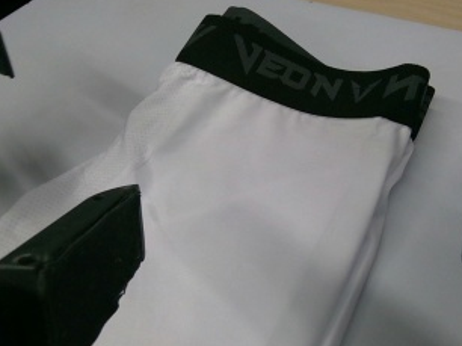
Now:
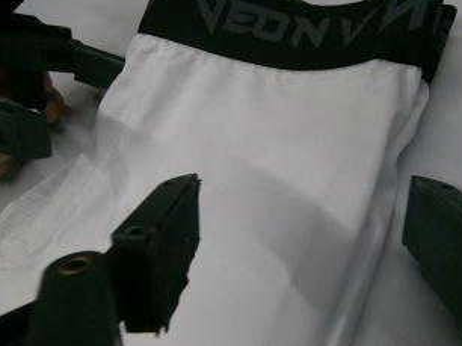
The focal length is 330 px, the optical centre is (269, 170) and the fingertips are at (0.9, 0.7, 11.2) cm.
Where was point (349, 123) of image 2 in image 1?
[355, 161]
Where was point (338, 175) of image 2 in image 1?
[342, 201]
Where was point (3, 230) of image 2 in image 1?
[18, 217]
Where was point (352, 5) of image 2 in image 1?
[360, 73]
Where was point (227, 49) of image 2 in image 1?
[258, 88]
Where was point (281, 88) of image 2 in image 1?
[300, 126]
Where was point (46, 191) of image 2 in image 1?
[64, 185]
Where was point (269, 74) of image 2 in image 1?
[291, 114]
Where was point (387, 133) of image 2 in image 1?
[385, 172]
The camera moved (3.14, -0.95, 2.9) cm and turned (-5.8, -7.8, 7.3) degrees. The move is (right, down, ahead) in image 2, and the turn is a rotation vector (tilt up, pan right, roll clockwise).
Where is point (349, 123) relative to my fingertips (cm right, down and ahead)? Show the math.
Same point in image 1: (355, 161)
Lens distortion: small
Without the rotation = (355, 161) rotated by (5.8, 7.8, -7.3) degrees = (402, 112)
Disparity in x = 402 - 349 = 53 px
Pixels from centre = 402 - 269 = 133 px
Depth = (focal length * move right - pixels from centre * move ahead) / disparity = (330 * 3.14 - 133 * 2.9) / 53 = (1036.2 - 385.7) / 53 = 650.5 / 53 = 12.3 cm
Right of the camera = (x - centre x) * depth / focal length = (349 - 269) * 12.3 / 330 = 3.0 cm
Down from the camera = (y - centre y) * depth / focal length = (123 - 170) * 12.3 / 330 = -1.8 cm
From the fingertips = (right, down, depth) - fingertips = (3.0, -1.8, 12.3) - (0.9, 0.7, 11.2) = (2.1, -2.5, 1.1) cm
Between the fingers? no
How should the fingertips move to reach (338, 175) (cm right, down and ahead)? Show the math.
Same point in image 1: (342, 201)
Lens distortion: small
Without the rotation = (342, 201) rotated by (5.8, 7.8, -7.3) degrees = (392, 155)
Disparity in x = 392 - 338 = 54 px
Pixels from centre = 392 - 269 = 123 px
Depth = (focal length * move right - pixels from centre * move ahead) / disparity = (330 * 3.14 - 123 * 2.9) / 54 = (1036.2 - 356.7) / 54 = 679.5 / 54 = 12.6 cm
Right of the camera = (x - centre x) * depth / focal length = (338 - 269) * 12.6 / 330 = 2.6 cm
Down from the camera = (y - centre y) * depth / focal length = (175 - 170) * 12.6 / 330 = 0.2 cm
From the fingertips = (right, down, depth) - fingertips = (2.6, 0.2, 12.6) - (0.9, 0.7, 11.2) = (1.7, -0.5, 1.4) cm
Between the fingers? maybe
